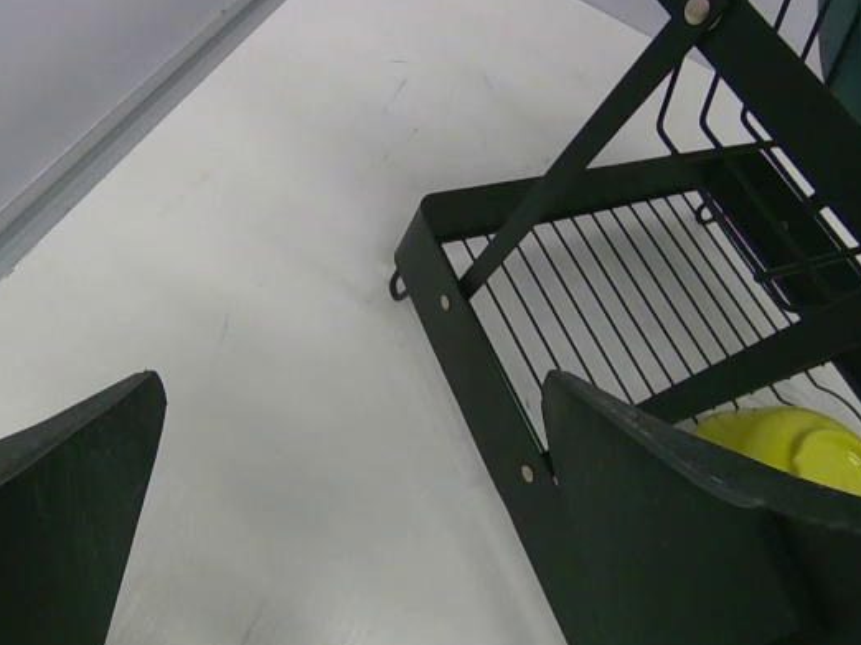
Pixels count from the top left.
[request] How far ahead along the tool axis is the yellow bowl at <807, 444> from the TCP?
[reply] Looks like 2.9 in.
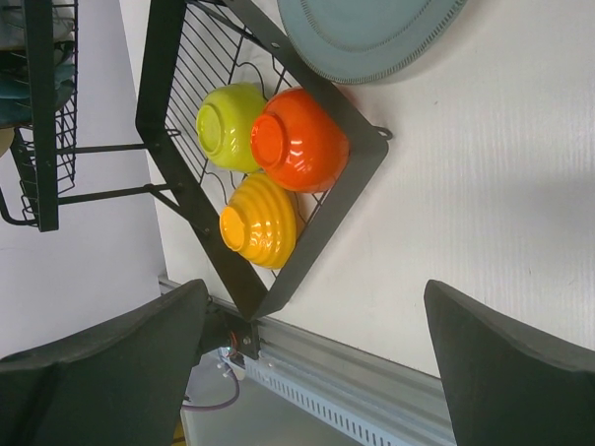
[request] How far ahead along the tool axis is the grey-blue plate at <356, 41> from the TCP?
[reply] Looks like 10.3 in.
